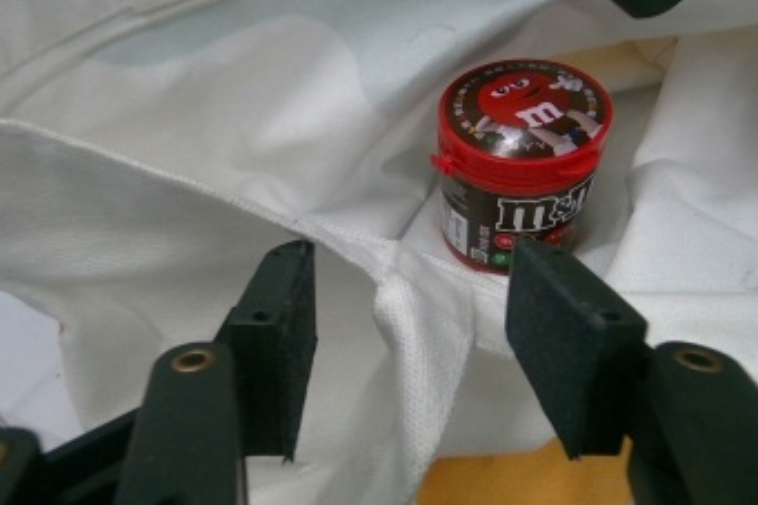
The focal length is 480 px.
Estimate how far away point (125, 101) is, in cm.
17.6
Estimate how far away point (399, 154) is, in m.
0.229
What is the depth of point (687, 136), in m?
0.206
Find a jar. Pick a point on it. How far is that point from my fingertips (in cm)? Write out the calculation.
Where the fingertips would meet: pixel (404, 280), depth: about 11.4 cm
Jar: pixel (523, 167), depth: about 16.8 cm
Forward = object depth - fingertip depth = 16.8 - 11.4 = 5.4 cm
Right of the fingertips: about 4.6 cm
Down from the fingertips: about -3.6 cm
Straight-line distance = sqrt(forward^2 + right^2 + down^2) = sqrt(5.4^2 + 4.6^2 + (-3.6)^2) = 8.0 cm
